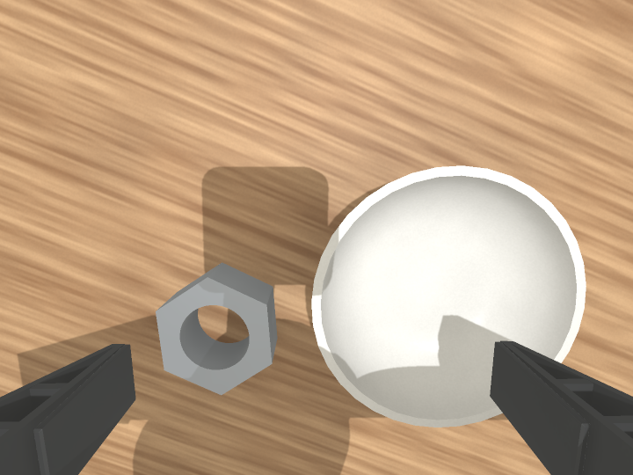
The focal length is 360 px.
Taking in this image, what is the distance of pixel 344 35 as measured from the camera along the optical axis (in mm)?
129

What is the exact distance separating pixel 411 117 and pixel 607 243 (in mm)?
93

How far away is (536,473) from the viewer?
0.163 m

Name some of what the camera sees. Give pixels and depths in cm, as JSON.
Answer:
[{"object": "nut", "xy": [207, 352], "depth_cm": 13.9}, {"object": "bowl", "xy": [444, 292], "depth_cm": 14.3}]

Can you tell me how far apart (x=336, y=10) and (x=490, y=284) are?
0.116 m

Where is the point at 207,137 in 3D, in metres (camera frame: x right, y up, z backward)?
(-0.041, 0.037, -0.135)

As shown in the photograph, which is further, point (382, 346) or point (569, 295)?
point (382, 346)

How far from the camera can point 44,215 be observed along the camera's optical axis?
140 mm

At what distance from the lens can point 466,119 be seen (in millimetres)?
135

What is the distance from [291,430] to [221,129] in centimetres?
12.8

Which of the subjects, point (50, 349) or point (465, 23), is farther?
point (50, 349)

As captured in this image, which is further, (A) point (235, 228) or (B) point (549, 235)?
(A) point (235, 228)

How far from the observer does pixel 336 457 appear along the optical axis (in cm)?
16.0

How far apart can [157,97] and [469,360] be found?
153mm

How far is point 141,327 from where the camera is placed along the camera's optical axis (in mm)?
148

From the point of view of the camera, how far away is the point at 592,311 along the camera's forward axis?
14.9cm

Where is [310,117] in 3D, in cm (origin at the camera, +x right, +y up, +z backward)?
(-0.2, 4.4, -13.4)

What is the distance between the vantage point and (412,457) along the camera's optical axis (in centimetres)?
16.1
